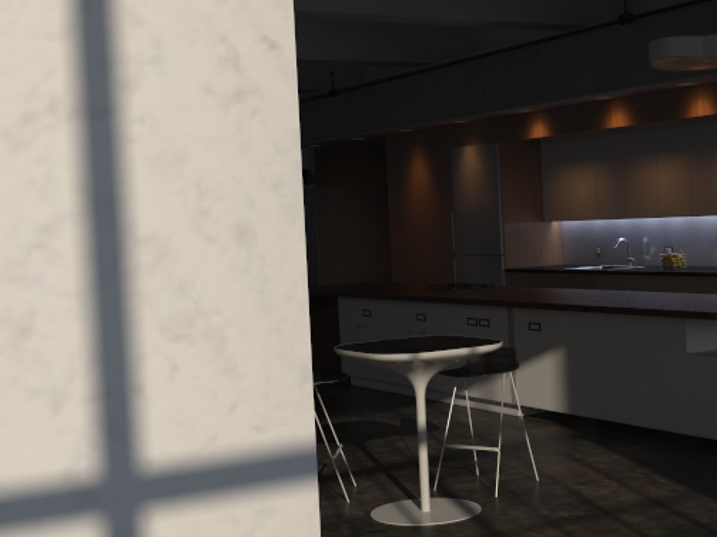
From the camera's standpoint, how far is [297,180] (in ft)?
4.21

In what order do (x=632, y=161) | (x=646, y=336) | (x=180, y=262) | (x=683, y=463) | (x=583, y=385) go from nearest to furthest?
(x=180, y=262) < (x=683, y=463) < (x=646, y=336) < (x=583, y=385) < (x=632, y=161)

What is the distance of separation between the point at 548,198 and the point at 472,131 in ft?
3.82

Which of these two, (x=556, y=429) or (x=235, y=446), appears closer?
(x=235, y=446)

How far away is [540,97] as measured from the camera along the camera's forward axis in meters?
12.3

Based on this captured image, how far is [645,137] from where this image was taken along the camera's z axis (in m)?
12.5

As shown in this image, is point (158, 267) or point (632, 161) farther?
point (632, 161)

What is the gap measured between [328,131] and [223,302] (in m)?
15.2

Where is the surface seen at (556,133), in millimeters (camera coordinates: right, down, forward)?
(2039, -1396, 12882)

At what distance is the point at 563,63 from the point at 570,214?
2.23 meters

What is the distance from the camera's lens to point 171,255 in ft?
4.01

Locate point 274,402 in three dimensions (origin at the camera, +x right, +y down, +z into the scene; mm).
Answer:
(-83, 134, 1274)

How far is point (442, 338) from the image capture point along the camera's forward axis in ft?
24.0

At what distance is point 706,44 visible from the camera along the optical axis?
8.32 metres

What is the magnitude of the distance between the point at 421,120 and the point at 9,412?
1331 centimetres

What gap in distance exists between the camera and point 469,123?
564 inches

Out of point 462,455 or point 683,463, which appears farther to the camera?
point 462,455

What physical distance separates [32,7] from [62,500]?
0.45 m

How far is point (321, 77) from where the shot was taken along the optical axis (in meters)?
17.4

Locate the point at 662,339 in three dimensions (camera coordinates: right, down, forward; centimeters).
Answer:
(208, 49, 851)

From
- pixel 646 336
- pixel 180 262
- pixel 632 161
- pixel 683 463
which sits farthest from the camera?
pixel 632 161

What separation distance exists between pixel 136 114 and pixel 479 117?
1267 centimetres

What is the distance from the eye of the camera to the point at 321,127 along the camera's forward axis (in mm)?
16547
